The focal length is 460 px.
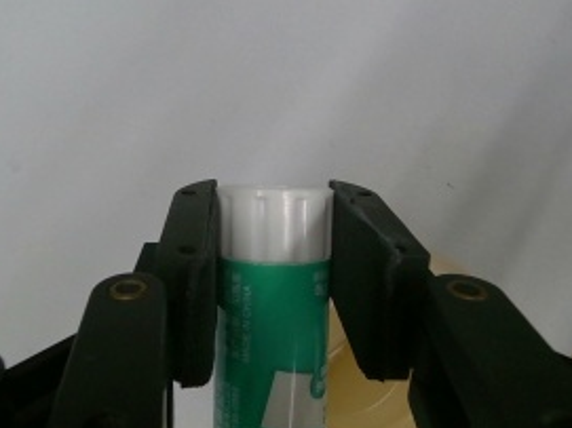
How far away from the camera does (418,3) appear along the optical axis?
0.33m

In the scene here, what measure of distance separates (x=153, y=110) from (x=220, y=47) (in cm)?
6.1

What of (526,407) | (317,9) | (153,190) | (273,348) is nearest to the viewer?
(526,407)

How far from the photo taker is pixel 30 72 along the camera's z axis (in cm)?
27.3

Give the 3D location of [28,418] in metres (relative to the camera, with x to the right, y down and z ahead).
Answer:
(-0.035, 0.028, 0.059)

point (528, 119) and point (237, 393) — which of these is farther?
point (528, 119)

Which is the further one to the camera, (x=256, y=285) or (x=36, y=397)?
(x=256, y=285)

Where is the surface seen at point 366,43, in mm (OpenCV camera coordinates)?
(53, -115, 315)

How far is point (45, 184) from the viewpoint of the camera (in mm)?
265

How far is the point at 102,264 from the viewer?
26.4 cm

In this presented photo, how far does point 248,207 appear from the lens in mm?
89

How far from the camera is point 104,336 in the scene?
6.1 centimetres

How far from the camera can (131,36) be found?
0.29m

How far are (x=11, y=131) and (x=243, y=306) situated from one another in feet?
0.81

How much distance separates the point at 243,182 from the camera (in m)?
0.29

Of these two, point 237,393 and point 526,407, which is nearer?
point 526,407

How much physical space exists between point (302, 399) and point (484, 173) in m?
0.27

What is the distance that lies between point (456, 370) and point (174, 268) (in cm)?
4.5

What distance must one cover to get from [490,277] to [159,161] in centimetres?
22.3

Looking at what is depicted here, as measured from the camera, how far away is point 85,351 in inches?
2.27

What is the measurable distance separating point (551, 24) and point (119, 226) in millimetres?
330

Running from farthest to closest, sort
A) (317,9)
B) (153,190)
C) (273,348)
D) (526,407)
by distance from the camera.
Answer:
(317,9)
(153,190)
(273,348)
(526,407)

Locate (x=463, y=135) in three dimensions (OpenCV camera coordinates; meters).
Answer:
(0.117, -0.052, 0.317)
